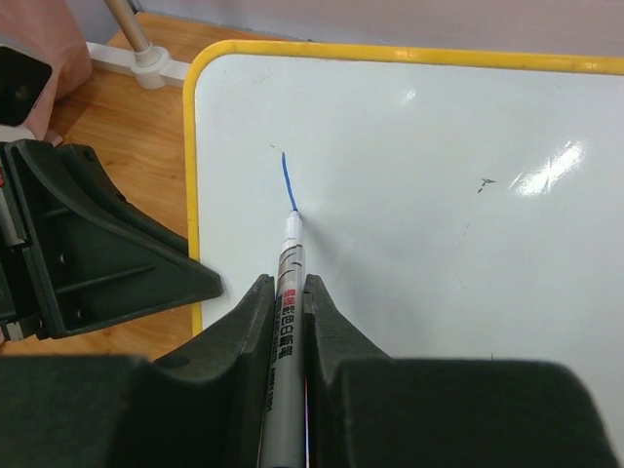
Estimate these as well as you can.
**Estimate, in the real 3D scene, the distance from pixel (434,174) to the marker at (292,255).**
Roughly 6.6 centimetres.

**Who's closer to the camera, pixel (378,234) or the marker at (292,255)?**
The marker at (292,255).

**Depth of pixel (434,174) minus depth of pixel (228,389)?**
Roughly 10.8 centimetres.

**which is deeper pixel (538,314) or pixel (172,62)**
Pixel (172,62).

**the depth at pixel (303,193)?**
Roughly 18.6 centimetres.

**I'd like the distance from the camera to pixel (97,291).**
Roughly 20.9 centimetres.

